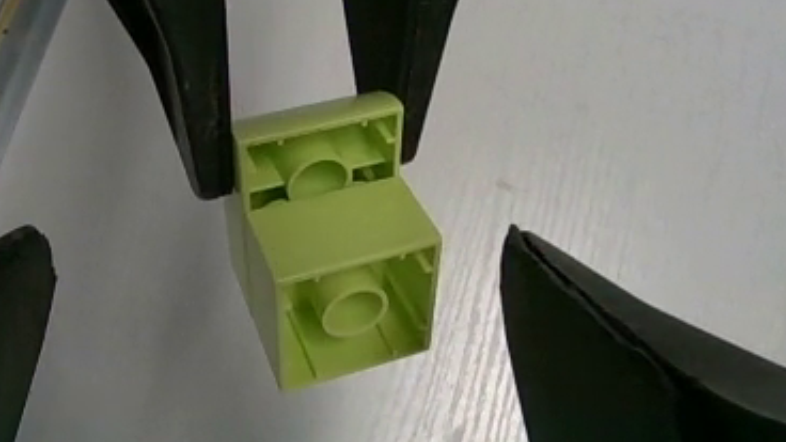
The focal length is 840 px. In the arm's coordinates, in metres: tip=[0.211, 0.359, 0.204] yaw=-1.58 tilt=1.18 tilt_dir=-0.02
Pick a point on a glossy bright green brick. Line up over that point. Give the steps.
Glossy bright green brick: at (336, 246)
Going straight down, the gripper lands at: (275, 250)
Error right in the image ≈ 0.011 m
Error up in the image ≈ 0.000 m
Image right, in the arm's axes = (cos(yaw), sin(yaw)) = (cos(-1.58), sin(-1.58)) = (-0.009, -1.000)
Image up, in the arm's axes = (-sin(yaw), cos(yaw)) = (1.000, -0.009)
Move = error right * image right + error up * image up = 0.011 * (-0.009, -1.000) + 0.000 * (1.000, -0.009) = (0.000, -0.011) m
Goal = tip + move = (0.211, 0.359) + (0.000, -0.011) = (0.211, 0.348) m
Length of the move = sqrt(0.000^2 + (-0.011)^2) = 0.011 m
Lined up before the move (within 0.02 m)? 0.011 < 0.02, so yes
